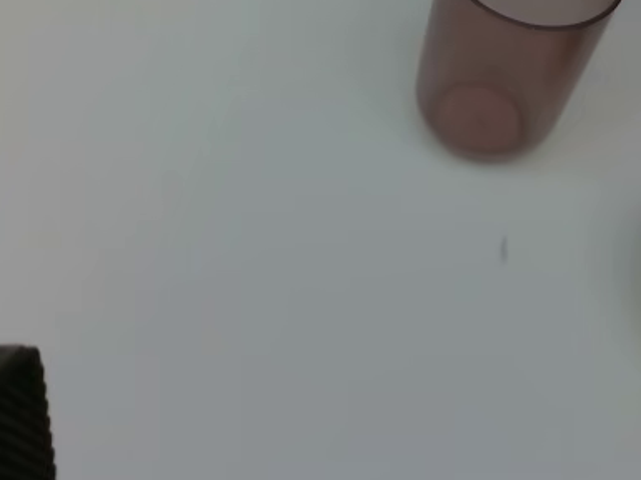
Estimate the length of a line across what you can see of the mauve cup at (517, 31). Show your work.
Real size ≈ 6.1 cm
Edge pixels: (432, 14), (593, 47)
Apparent size = √((593 - 432)² + (47 - 14)²) = 164 px
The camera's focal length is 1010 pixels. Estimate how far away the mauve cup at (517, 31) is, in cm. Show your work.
Distance = focal length · real size / apparent size = 1010 · 6.1 / 164 = 37.6 cm
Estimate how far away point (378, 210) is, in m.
0.415
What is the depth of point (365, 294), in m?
0.392
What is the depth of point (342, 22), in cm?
47.4
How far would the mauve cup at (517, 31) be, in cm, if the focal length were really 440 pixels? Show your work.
Distance = focal length · real size / apparent size = 440 · 6.1 / 164 = 16.4 cm
